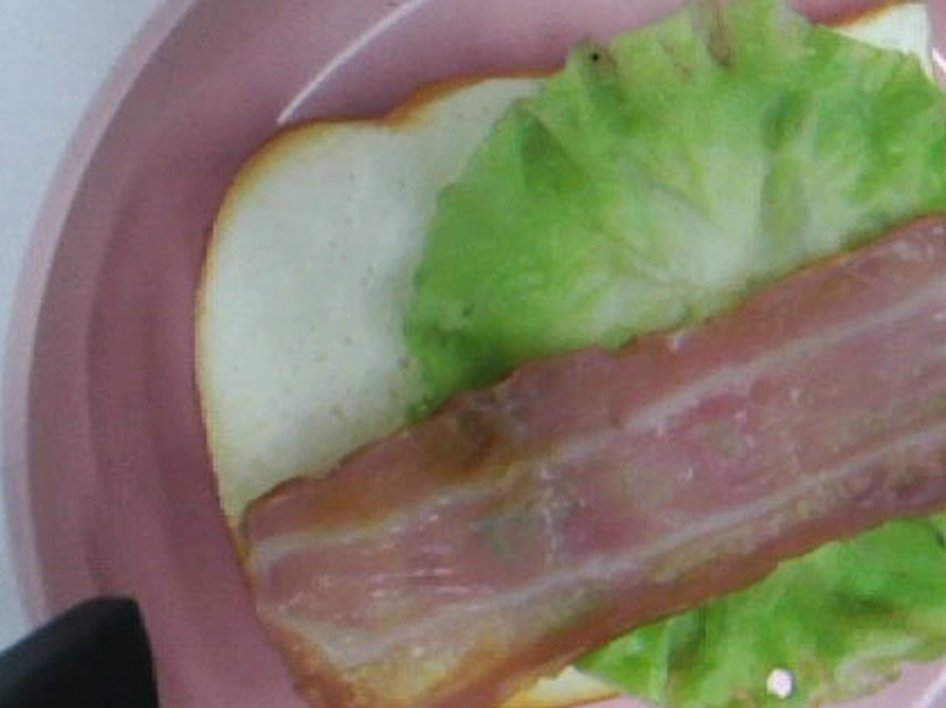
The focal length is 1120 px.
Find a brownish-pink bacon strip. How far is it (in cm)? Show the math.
Position in the image: (579, 500)
Opposite edges: (599, 350), (706, 597)
Apparent span = sqrt((706 - 599)**2 + (597 - 350)**2) = 269 px
True span ~ 4.3 cm
Depth = focal length * true span / apparent span = 1120 * 4.3 / 269 = 17.9 cm
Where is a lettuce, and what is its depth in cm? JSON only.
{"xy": [729, 144], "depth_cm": 18.3}
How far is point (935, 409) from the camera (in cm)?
18.6
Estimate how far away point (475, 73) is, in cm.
18.8
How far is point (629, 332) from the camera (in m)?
0.177
